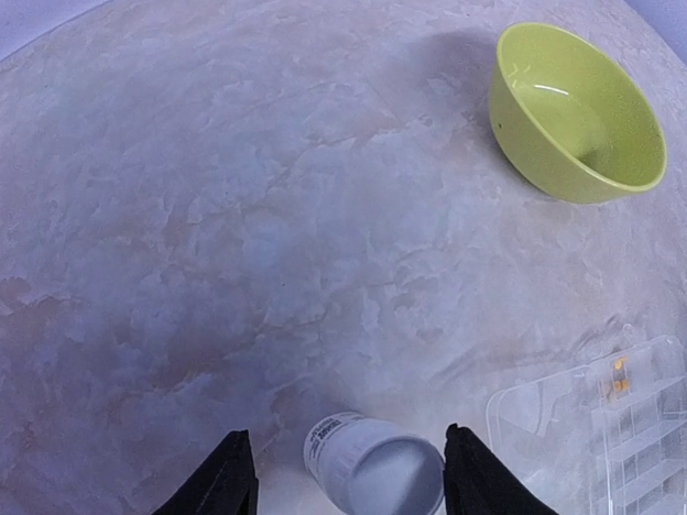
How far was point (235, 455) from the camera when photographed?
0.081 metres

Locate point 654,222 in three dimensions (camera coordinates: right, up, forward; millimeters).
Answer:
(210, 23, 204)

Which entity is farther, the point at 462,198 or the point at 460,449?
the point at 462,198

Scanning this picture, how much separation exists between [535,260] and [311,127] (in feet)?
0.438

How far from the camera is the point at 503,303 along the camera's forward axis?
0.564 feet

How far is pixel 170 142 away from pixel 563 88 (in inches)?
9.17

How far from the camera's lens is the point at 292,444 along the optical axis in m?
0.142

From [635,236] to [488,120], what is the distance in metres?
0.120

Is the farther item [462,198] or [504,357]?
[462,198]

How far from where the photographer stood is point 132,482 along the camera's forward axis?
127mm

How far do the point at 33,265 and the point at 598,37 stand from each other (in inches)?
18.37

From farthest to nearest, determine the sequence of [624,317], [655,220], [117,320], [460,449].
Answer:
[655,220], [624,317], [117,320], [460,449]

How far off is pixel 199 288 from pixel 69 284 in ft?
0.219

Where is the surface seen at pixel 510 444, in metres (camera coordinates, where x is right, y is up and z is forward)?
(0.074, -0.083, 0.149)

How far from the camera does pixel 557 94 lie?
20.4cm

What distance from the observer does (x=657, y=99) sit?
0.845 feet

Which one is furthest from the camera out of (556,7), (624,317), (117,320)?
(556,7)

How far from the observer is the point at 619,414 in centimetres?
15.8

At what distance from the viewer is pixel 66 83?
0.188m

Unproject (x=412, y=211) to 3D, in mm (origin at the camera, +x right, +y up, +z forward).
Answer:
(33, 22, 182)

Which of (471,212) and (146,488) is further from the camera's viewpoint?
(471,212)

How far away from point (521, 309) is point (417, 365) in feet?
0.193

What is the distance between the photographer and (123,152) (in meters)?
0.176
